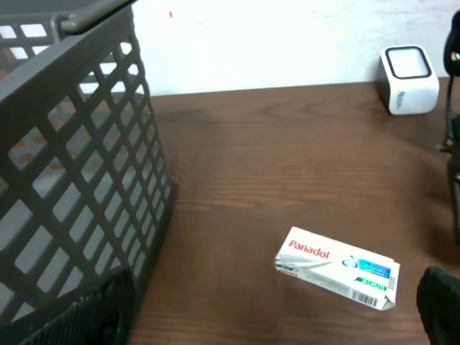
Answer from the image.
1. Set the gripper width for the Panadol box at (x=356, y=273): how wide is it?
Around 5.3 centimetres, I'd say.
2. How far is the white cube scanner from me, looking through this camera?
The depth is 54.1 centimetres.
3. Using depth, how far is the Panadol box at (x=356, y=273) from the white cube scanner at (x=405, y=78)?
Approximately 37.4 centimetres.
